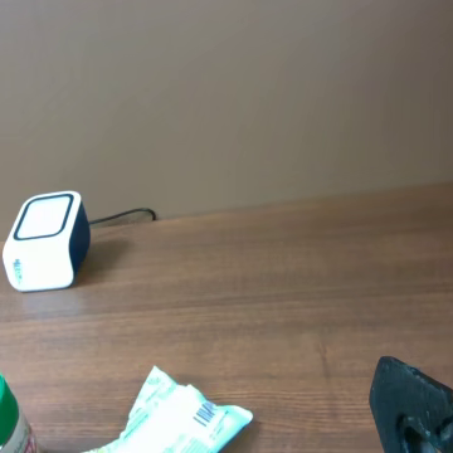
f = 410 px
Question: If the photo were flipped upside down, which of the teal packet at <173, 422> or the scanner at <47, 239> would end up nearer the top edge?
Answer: The teal packet.

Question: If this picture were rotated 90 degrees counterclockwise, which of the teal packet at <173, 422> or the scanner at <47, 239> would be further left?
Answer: The scanner.

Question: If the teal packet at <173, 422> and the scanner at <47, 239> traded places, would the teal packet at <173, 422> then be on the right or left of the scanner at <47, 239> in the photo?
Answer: Left.

